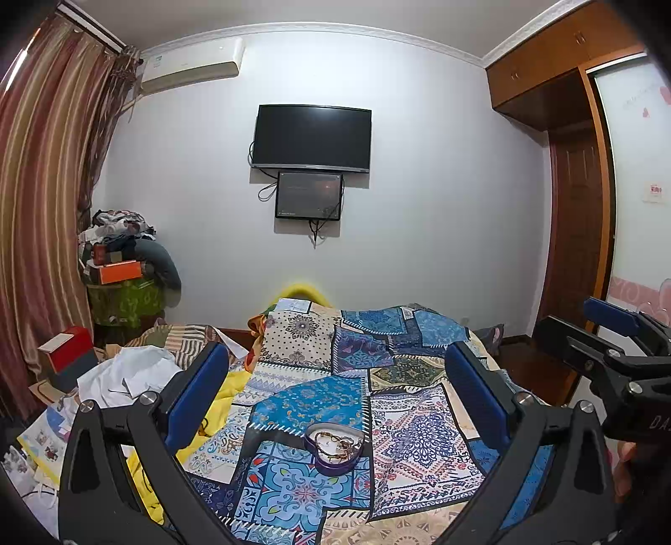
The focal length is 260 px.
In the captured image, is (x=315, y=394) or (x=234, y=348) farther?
(x=234, y=348)

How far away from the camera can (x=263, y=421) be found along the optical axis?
402mm

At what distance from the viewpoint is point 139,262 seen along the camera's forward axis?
3.863ft

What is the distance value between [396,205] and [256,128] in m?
1.035

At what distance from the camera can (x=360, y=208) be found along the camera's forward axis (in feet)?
5.263

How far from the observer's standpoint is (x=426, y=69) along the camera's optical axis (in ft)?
4.704

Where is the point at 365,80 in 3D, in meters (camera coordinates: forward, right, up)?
(1.435, 0.202, 1.321)

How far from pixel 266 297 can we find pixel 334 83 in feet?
5.068

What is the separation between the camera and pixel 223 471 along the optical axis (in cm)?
29.7

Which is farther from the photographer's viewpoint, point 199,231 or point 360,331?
point 199,231

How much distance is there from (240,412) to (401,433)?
29.9cm

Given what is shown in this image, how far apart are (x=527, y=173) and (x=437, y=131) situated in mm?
937

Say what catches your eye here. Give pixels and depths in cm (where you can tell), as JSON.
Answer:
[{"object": "purple heart-shaped tin", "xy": [334, 450], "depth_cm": 33.1}, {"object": "wooden wardrobe", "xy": [579, 209]}, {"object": "patchwork bedspread", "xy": [310, 398], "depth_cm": 48.7}, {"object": "red box", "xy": [68, 348]}, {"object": "TV", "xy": [312, 138], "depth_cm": 143.3}]

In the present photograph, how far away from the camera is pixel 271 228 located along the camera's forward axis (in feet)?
5.193

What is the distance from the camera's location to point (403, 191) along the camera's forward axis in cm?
160.3

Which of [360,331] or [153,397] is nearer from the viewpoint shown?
[153,397]

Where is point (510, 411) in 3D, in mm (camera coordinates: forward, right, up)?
(61, 58, -47)

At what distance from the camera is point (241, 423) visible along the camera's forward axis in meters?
0.386
